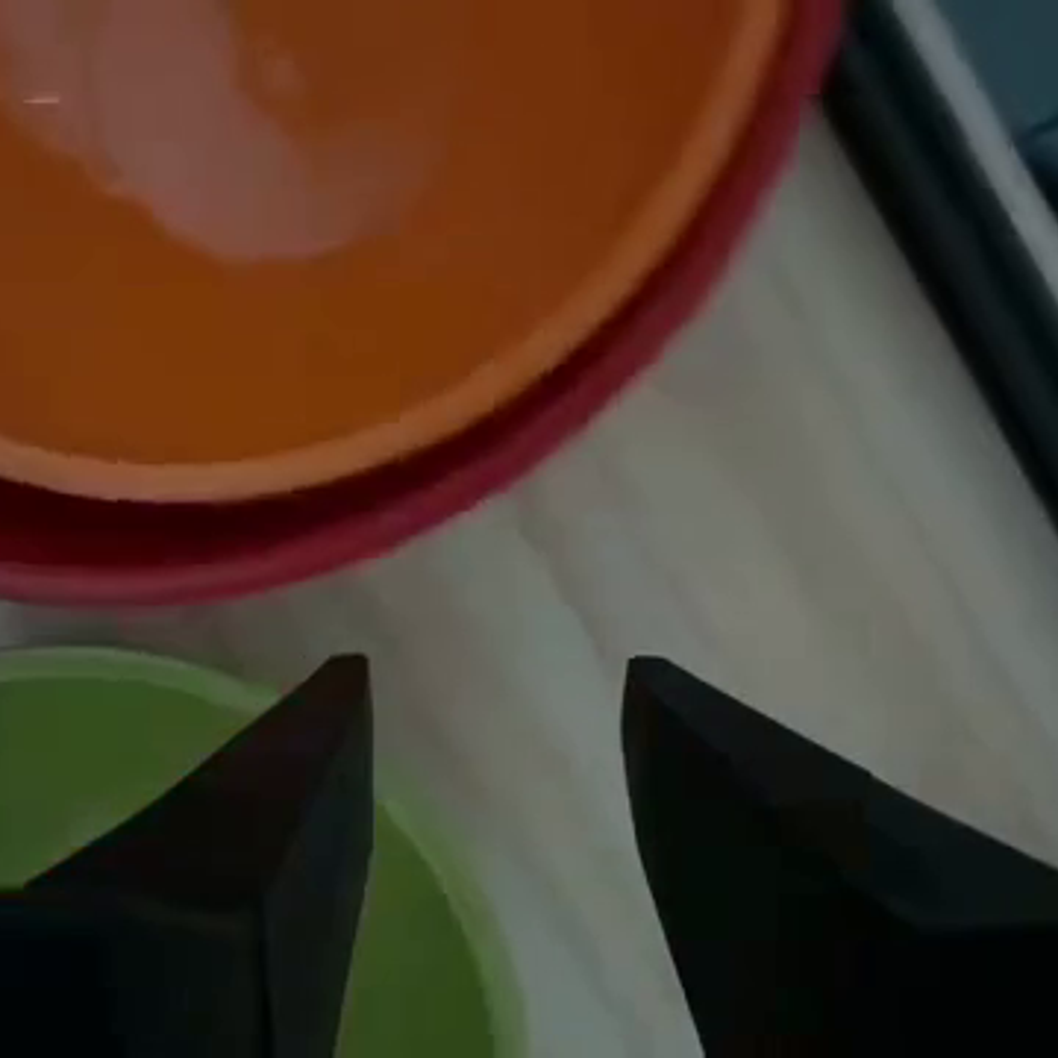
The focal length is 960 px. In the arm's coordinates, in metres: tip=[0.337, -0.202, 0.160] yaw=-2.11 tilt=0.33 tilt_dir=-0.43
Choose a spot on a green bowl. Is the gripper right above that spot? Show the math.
Green bowl: at (51, 824)
Where the gripper would land: (464, 582)
Gap right in the picture ≈ -0.119 m
Gap up in the picture ≈ -0.070 m
Picture right, in the arm's axes = (cos(yaw), sin(yaw)) = (cos(-2.11), sin(-2.11)) = (-0.513, -0.858)
Picture up, in the arm's axes = (-sin(yaw), cos(yaw)) = (0.858, -0.513)
Move = gap right × picture right + gap up × picture up = -0.119 × (-0.513, -0.858) + (-0.070) × (0.858, -0.513) = (0.001, 0.138) m
New position = tip + move = (0.337, -0.202) + (0.001, 0.138) = (0.338, -0.064) m
Length of the move = √(0.001² + 0.138²) = 0.138 m
Lined up (within 0.02 m)? 0.138 ≥ 0.02, so no
